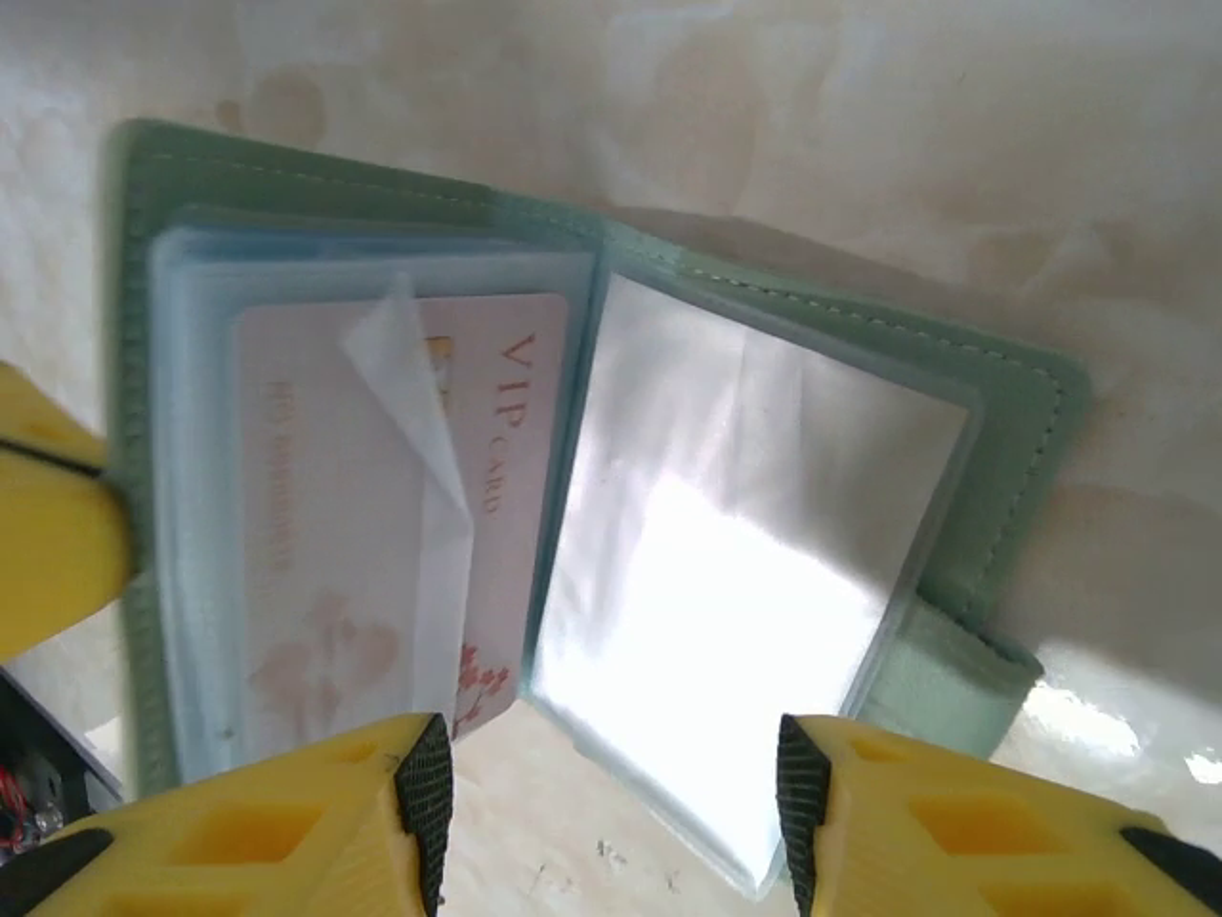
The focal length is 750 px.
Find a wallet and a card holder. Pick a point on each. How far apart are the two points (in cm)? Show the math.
Wallet: at (795, 476), depth ≈ 12.0 cm
Card holder: at (210, 195), depth ≈ 8.5 cm
Offset across the image ≈ 8.2 cm
Depth offset = 12.0 - 8.5 = 3.5 cm
Distance = √(offset across the image² + depth offset²) = √(8.2² + 3.5²) = 8.9 cm
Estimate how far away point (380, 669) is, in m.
0.121
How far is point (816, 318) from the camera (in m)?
0.112
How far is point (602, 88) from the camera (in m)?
0.122
